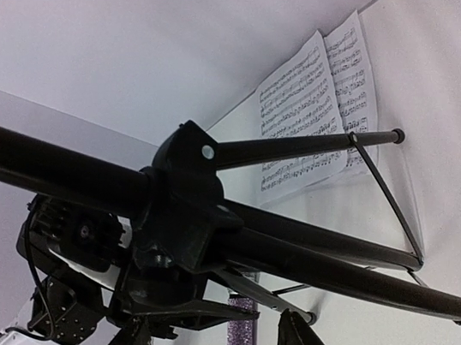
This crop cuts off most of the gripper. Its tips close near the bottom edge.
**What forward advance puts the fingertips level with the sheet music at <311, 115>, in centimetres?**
41.1

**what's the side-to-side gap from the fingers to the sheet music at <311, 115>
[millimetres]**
169 right

